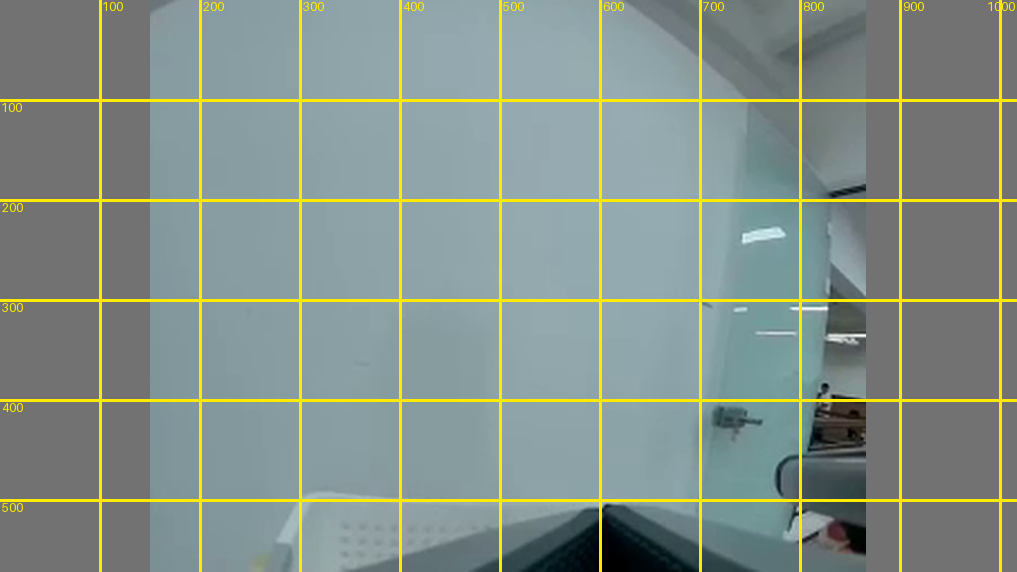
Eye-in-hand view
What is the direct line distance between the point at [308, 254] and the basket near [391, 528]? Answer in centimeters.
roughly 64.0 cm
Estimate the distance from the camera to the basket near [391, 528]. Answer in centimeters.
roughly 27.9 cm
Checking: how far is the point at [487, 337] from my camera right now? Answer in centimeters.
roughly 85.3 cm
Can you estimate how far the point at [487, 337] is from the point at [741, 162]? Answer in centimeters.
roughly 126.2 cm
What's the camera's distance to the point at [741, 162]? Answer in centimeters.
roughly 119.4 cm
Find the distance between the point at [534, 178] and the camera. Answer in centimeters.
roughly 92.4 cm
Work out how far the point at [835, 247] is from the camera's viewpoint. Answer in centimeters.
roughly 173.0 cm
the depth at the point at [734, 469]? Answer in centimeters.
roughly 101.2 cm
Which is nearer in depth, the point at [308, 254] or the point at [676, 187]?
the point at [308, 254]
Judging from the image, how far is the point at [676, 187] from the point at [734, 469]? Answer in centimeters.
roughly 113.8 cm
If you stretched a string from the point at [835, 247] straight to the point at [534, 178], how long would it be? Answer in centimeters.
roughly 237.2 cm
